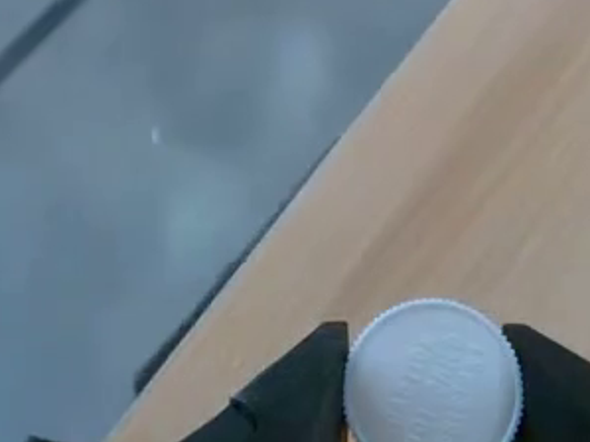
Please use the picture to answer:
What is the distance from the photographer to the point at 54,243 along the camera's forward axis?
1444 millimetres

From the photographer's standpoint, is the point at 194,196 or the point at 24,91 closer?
the point at 194,196

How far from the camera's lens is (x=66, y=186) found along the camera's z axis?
1.50 meters

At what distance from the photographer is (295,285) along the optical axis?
0.20 meters

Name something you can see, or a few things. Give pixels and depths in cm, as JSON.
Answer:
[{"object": "white-capped medicine bottle", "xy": [431, 389], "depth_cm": 8.5}]

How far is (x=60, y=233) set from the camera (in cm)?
145.1

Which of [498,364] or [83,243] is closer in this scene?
[498,364]

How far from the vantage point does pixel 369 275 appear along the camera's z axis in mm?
200

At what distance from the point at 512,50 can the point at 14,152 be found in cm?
153.0

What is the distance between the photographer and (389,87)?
0.757 ft

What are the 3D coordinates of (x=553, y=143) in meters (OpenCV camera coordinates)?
(0.088, -0.027, 0.209)

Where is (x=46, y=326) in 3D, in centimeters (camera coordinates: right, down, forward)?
(-49.7, 21.6, 136.0)

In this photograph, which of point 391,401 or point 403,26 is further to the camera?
point 403,26

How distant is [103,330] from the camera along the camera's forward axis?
1331 mm

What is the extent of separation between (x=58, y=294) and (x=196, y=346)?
1.27m

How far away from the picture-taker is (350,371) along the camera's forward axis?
87 mm

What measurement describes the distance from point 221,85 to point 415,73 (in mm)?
1355

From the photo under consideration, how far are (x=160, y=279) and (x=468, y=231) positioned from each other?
1.20 m
